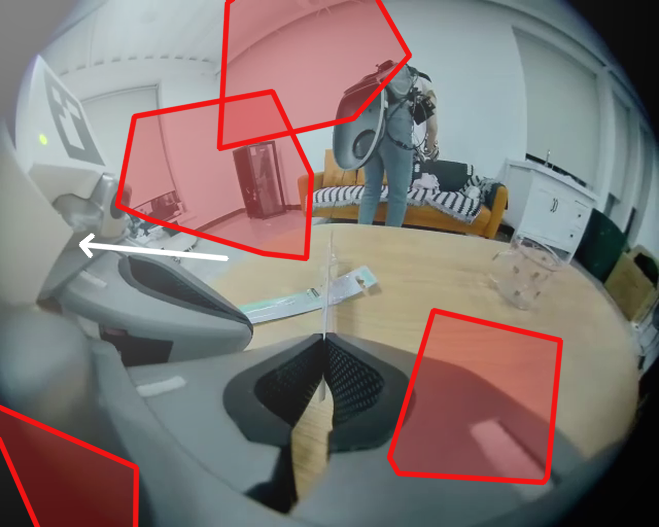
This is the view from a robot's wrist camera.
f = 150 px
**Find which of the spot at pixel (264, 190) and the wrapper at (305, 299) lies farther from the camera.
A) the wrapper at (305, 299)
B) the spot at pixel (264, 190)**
B

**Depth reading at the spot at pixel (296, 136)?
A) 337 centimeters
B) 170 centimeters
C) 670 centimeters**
B

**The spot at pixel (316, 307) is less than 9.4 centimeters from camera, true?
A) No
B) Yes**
A

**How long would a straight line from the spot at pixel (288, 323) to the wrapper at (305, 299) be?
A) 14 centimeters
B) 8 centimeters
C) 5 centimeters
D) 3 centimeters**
C

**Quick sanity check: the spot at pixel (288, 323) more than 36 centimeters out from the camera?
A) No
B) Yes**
A

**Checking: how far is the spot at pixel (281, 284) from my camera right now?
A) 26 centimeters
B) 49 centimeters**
A

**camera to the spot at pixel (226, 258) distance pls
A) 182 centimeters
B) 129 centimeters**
B

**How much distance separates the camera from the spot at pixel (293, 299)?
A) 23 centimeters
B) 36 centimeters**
A

